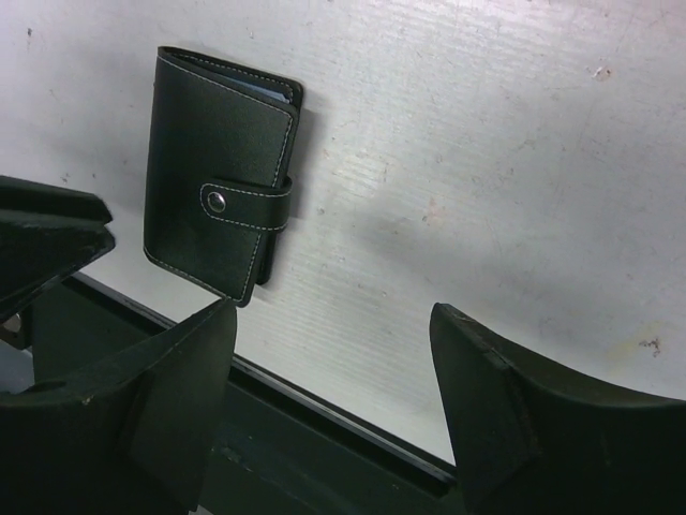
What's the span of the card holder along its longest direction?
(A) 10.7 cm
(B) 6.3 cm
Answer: (A)
